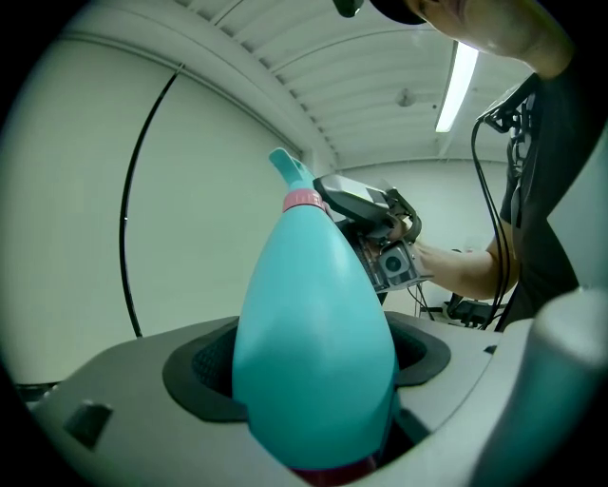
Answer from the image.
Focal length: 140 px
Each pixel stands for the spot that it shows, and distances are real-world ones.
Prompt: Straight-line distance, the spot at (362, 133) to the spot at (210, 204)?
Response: 2.38m

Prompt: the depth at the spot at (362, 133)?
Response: 1.89m

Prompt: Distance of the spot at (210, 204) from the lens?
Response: 0.93m

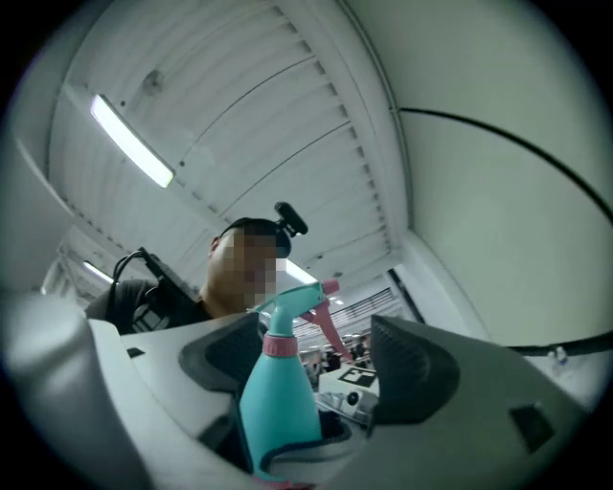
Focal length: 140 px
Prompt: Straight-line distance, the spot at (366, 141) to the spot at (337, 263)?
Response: 2.24m

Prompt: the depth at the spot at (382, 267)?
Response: 3.08m

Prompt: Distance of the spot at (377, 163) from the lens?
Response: 1.37m

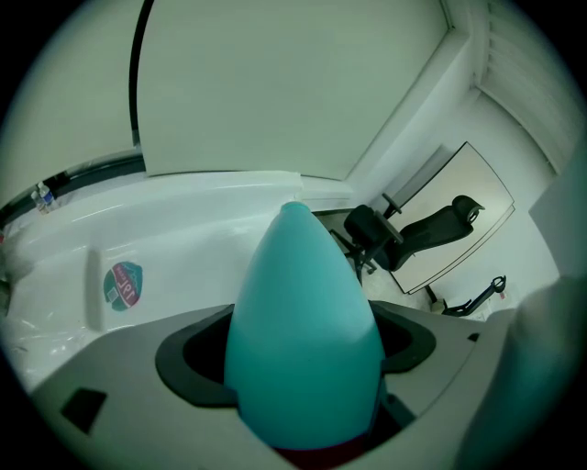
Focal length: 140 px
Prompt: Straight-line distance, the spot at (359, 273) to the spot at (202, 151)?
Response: 1.47m

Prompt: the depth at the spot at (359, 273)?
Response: 1.15m

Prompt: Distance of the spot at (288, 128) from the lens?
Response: 0.77m

